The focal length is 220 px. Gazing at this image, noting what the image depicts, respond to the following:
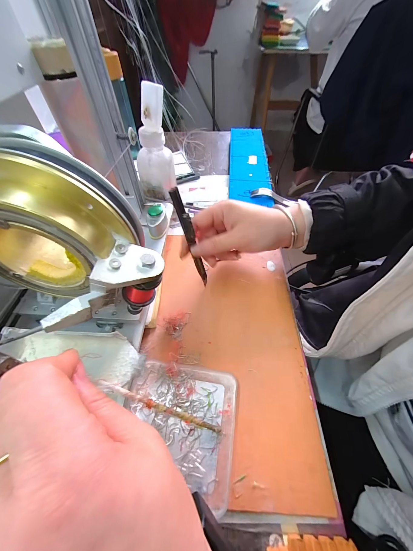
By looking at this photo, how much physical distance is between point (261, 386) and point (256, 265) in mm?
167

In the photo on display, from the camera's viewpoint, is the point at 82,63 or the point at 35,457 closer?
the point at 35,457

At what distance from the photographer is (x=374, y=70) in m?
0.769

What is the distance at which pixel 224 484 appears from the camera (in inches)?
7.22

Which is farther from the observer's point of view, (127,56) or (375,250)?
(127,56)

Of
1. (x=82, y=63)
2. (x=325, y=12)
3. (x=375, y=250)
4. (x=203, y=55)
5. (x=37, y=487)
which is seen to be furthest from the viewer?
(x=203, y=55)

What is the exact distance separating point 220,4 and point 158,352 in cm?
171.1

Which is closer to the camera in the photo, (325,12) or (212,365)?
(212,365)

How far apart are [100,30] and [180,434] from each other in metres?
0.620

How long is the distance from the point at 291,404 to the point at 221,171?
0.470 metres

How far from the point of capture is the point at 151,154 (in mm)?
365

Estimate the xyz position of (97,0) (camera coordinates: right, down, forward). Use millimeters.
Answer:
(-165, -418, 333)

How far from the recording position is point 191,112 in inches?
61.58

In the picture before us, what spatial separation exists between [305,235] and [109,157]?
28.1 cm

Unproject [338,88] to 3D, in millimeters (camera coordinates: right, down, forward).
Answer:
(519, -734, 864)

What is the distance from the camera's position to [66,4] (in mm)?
194

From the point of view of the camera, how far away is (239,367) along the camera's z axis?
0.243 m

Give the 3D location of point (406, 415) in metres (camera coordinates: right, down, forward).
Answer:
(0.187, 0.131, 0.205)

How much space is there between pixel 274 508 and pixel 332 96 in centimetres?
125.0

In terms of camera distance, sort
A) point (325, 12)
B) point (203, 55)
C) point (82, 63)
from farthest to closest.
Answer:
point (203, 55)
point (325, 12)
point (82, 63)

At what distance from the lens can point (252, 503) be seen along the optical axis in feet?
0.582

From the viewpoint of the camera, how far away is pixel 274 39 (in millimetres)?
1053

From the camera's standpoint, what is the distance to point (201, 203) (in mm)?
400
